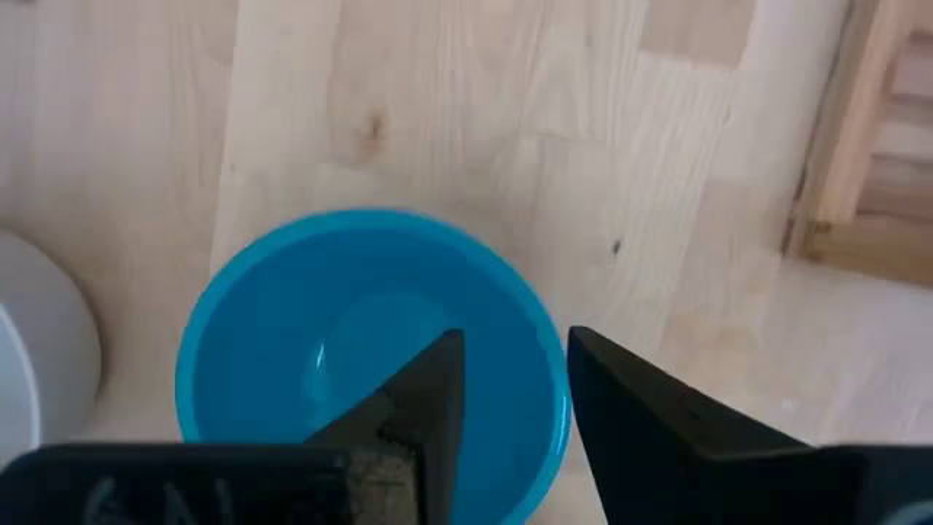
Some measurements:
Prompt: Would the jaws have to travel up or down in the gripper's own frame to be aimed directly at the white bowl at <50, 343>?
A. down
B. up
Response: A

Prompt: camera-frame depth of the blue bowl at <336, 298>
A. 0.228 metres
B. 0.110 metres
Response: A

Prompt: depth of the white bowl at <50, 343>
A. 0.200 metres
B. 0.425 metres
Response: A

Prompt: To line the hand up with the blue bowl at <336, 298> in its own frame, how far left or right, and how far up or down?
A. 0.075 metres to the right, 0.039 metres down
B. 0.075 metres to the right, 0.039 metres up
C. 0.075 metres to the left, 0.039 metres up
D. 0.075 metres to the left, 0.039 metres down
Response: D

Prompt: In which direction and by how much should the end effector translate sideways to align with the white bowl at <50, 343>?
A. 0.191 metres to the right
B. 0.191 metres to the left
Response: B

